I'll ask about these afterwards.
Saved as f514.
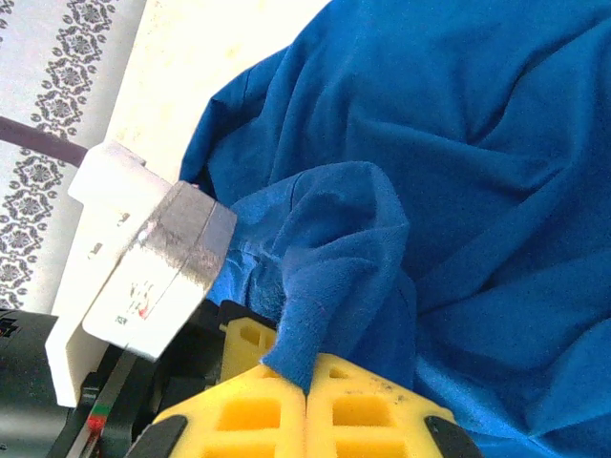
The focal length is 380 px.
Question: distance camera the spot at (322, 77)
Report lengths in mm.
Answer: 273 millimeters

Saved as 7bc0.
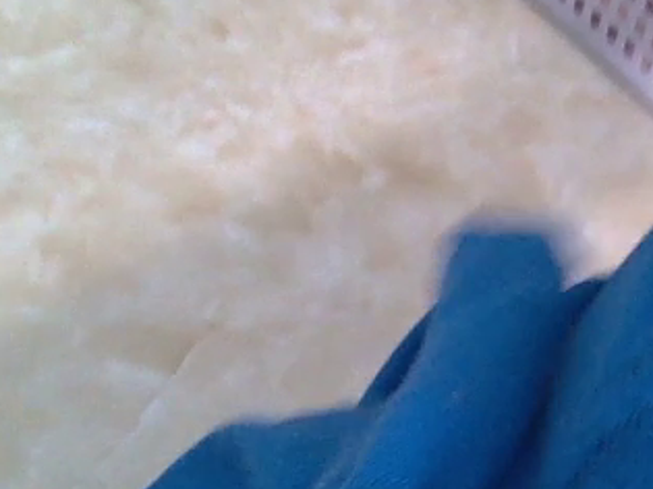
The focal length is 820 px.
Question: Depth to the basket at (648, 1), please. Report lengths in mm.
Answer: 468 millimeters

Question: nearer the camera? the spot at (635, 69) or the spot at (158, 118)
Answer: The spot at (158, 118)

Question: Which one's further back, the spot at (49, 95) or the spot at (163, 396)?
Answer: The spot at (49, 95)

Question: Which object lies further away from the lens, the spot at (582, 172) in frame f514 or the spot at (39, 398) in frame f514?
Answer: The spot at (582, 172) in frame f514

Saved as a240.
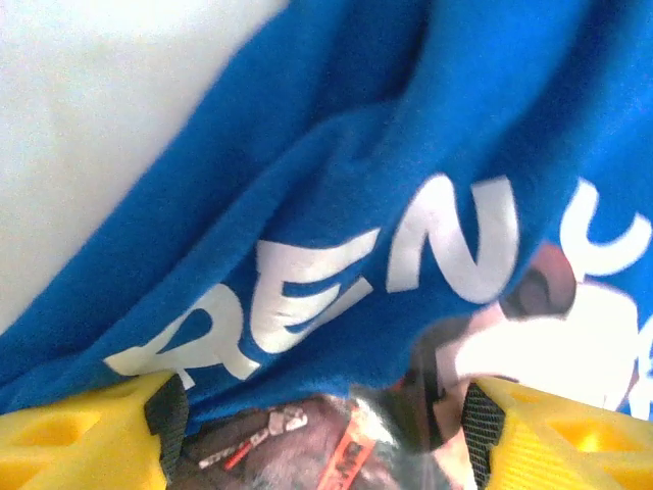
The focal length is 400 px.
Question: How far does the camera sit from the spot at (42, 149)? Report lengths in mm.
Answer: 73 millimeters

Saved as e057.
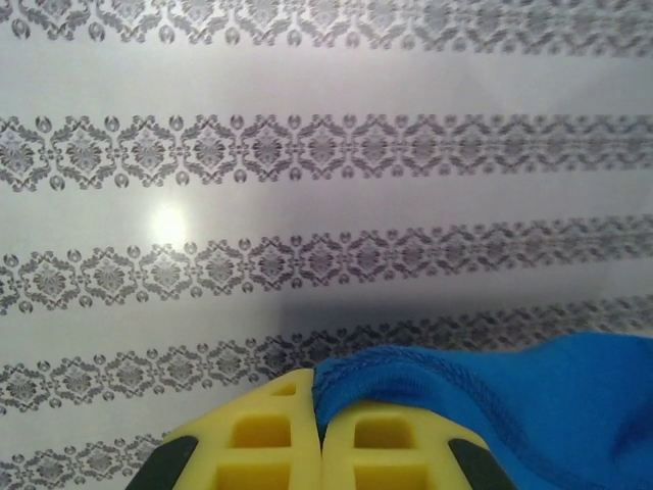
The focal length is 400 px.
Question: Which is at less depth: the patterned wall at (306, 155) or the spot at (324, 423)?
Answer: The spot at (324, 423)

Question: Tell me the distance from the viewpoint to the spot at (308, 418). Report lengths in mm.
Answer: 70 millimeters

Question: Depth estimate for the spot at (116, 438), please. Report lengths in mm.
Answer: 520 millimeters

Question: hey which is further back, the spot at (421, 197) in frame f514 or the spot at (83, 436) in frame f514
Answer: The spot at (421, 197) in frame f514

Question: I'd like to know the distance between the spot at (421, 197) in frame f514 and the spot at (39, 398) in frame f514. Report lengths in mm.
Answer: 198 millimeters

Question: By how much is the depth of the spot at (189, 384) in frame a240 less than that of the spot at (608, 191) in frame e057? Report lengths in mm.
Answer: 448 millimeters

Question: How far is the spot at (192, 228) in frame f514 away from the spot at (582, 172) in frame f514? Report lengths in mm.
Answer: 160 millimeters

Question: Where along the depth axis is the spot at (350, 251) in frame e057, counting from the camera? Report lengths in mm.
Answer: 491 millimeters

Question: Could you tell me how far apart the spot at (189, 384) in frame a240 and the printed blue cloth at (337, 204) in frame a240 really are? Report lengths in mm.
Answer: 52 millimeters

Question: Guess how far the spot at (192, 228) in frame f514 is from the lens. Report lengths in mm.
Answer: 107 millimeters

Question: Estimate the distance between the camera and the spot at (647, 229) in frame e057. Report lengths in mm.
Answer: 575 millimeters

